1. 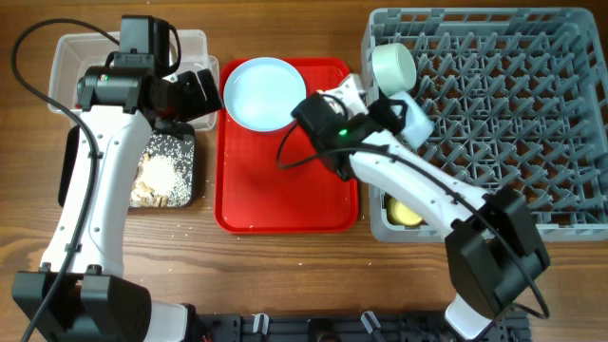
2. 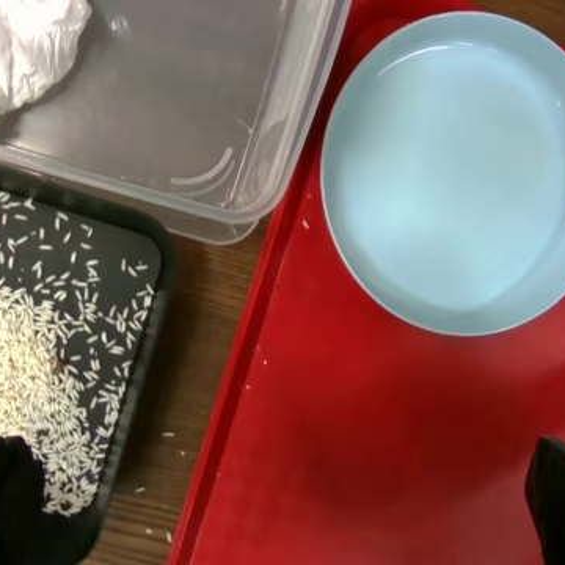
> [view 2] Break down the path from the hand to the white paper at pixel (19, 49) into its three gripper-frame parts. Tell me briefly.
Travel 0.130 m left, 0.067 m up and 0.201 m forward.
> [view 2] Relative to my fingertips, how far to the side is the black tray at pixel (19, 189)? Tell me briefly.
That's 0.140 m left.
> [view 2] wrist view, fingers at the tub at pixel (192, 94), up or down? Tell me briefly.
Needs to go up.
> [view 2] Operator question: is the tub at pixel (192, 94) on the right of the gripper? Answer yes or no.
no
